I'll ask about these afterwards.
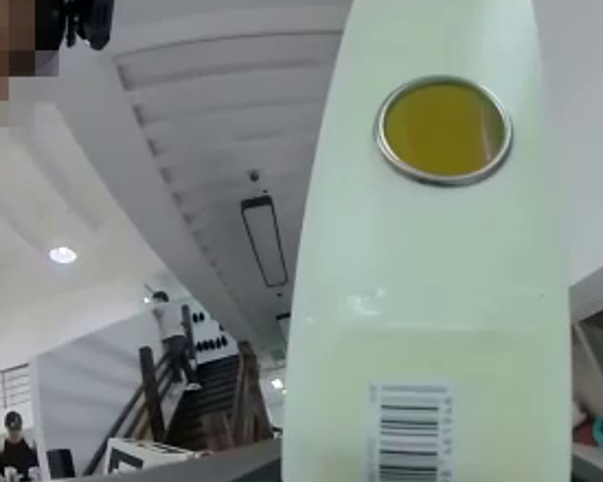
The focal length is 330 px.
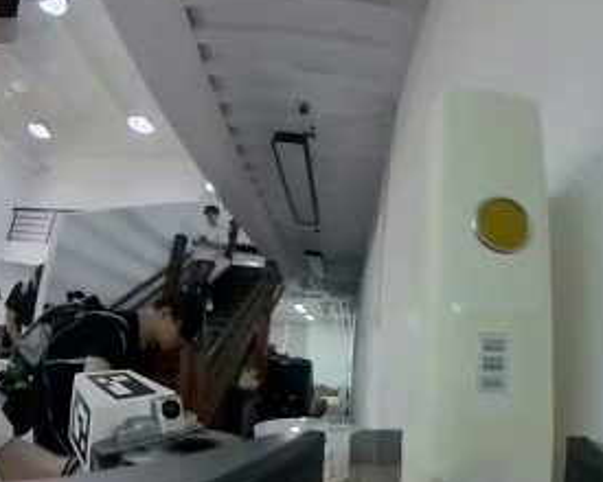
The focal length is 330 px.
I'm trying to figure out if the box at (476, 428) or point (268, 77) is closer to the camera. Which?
the box at (476, 428)
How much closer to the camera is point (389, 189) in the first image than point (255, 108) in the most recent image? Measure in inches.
90.3 inches
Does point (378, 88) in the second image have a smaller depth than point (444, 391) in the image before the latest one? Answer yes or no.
no
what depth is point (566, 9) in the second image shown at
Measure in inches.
7.9 inches
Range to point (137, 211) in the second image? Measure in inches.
195.0 inches
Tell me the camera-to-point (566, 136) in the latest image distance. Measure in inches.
7.8 inches
